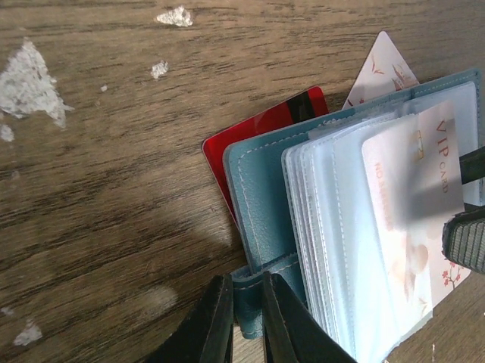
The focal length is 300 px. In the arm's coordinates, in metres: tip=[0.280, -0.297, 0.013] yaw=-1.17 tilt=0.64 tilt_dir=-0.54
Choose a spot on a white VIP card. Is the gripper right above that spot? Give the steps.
White VIP card: at (411, 162)
Spot straight below the gripper: (247, 292)
Gap right in the image ≈ 0.061 m
Gap up in the image ≈ 0.041 m
Image right, in the arm's axes = (cos(yaw), sin(yaw)) = (cos(-1.17), sin(-1.17)) = (0.390, -0.921)
Image up, in the arm's axes = (-sin(yaw), cos(yaw)) = (0.921, 0.390)
Move = gap right × image right + gap up × image up = 0.061 × (0.390, -0.921) + 0.041 × (0.921, 0.390) = (0.062, -0.040) m
Target = tip + move = (0.280, -0.297) + (0.062, -0.040) = (0.342, -0.337) m
Length of the move = √(0.062² + (-0.040)²) = 0.074 m
Lined up (within 0.02 m)? 0.074 ≥ 0.02, so no
